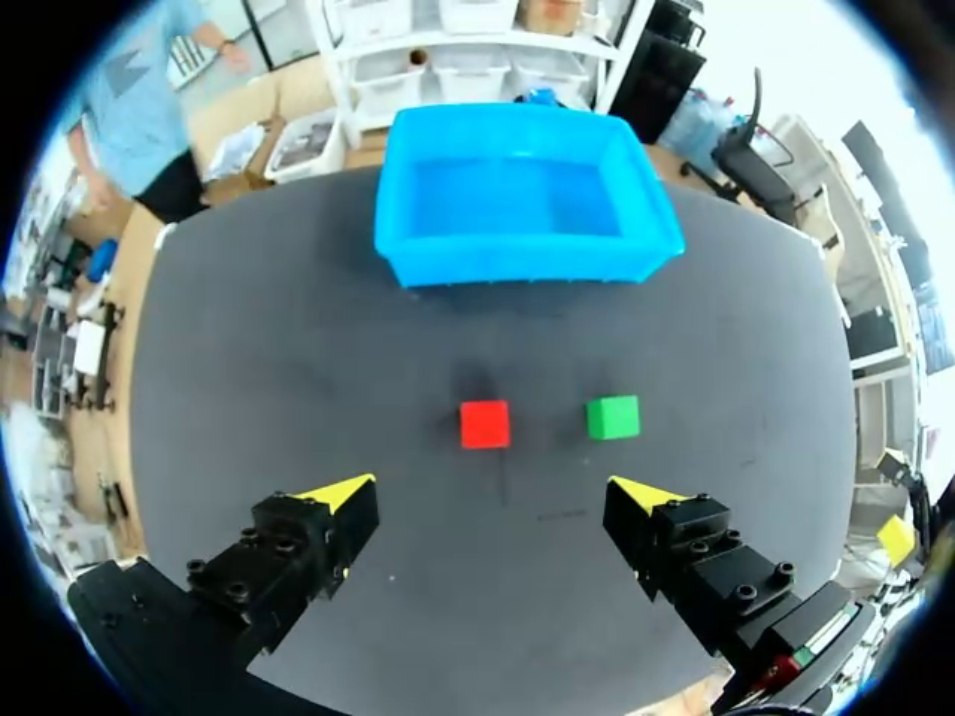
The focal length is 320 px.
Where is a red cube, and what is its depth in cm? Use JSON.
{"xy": [484, 425], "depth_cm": 20.8}
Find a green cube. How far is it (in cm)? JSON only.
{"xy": [612, 416], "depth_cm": 21.6}
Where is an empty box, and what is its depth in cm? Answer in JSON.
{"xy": [523, 194], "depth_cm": 27.7}
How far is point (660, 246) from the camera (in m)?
0.200
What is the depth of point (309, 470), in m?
0.215
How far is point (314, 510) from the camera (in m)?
0.069
